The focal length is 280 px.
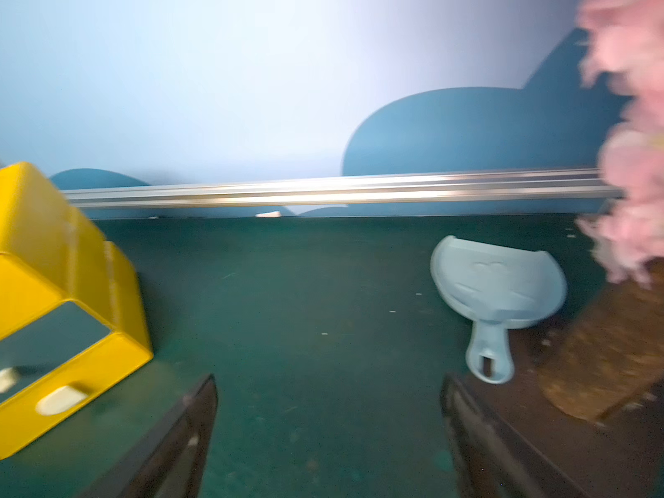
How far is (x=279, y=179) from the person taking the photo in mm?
499

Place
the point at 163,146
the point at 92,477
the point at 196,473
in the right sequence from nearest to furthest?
1. the point at 196,473
2. the point at 92,477
3. the point at 163,146

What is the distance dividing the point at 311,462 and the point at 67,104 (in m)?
0.633

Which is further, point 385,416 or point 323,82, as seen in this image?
point 323,82

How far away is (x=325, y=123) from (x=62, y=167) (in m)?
0.572

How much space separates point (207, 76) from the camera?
0.389m

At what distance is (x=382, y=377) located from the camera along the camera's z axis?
342 millimetres

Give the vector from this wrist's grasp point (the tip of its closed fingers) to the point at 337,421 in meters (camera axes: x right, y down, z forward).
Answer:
(0.009, 0.132, 0.221)

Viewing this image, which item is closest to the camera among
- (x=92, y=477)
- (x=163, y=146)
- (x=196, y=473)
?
(x=196, y=473)

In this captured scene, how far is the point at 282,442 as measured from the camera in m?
0.312

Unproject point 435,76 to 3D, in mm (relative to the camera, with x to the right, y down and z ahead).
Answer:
(128, -201, 346)

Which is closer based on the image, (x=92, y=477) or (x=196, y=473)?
(x=196, y=473)

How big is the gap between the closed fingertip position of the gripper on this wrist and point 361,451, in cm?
25.3

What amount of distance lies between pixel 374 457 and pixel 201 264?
394mm

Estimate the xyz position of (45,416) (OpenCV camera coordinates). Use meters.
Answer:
(-0.355, 0.193, 0.335)

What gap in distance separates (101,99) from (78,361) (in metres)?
0.381

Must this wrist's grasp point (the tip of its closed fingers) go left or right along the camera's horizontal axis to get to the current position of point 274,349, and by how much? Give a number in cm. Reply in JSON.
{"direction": "left", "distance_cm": 7.5}

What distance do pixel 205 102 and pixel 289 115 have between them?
0.445 feet

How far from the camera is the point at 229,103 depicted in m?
0.413

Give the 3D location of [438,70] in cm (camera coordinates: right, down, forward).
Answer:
(13.1, -20.4, 34.2)

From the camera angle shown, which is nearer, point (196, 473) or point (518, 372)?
point (196, 473)

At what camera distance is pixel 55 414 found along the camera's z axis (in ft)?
1.129

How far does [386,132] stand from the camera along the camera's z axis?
1.348ft

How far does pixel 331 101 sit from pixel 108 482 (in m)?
0.404

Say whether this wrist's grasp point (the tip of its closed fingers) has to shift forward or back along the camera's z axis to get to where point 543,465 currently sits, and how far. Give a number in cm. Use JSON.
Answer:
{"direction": "back", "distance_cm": 3.0}

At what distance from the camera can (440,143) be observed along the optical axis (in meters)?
0.408

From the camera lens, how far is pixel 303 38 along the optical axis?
335 mm
